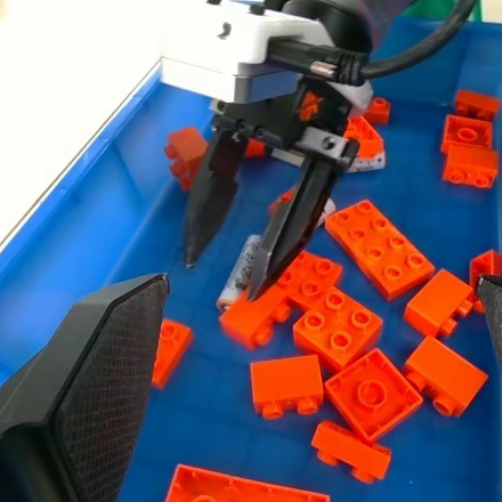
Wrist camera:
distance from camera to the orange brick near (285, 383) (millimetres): 189
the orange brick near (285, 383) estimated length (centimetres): 2.9
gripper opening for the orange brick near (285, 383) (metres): 0.021
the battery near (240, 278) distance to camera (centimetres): 22.8
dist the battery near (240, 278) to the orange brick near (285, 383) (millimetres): 62
